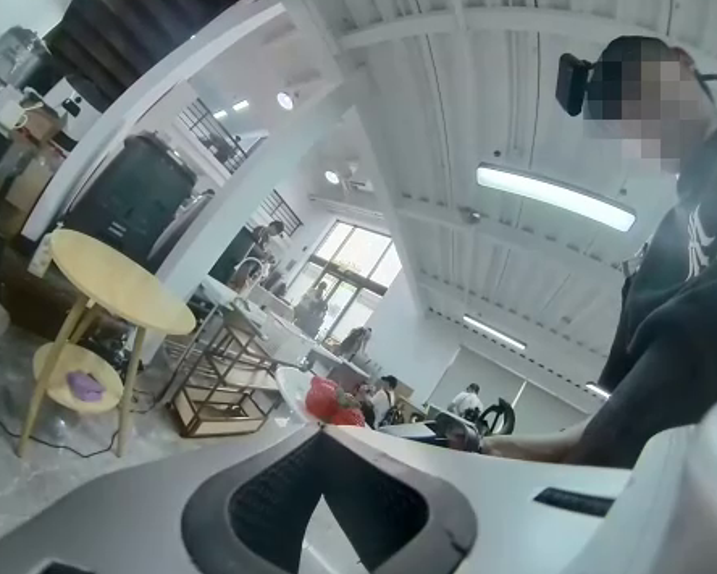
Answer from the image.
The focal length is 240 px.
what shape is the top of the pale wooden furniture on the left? its top is round.
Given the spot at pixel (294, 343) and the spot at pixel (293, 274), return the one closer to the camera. The spot at pixel (294, 343).
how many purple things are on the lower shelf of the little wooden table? just one
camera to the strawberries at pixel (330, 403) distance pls Roughly 0.21 m.
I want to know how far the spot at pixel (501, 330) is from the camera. Roughly 3.76 m.
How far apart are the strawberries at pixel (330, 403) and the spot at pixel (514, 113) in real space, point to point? Roughly 2.05 m.
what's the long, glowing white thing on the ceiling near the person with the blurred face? it's a ceiling light.
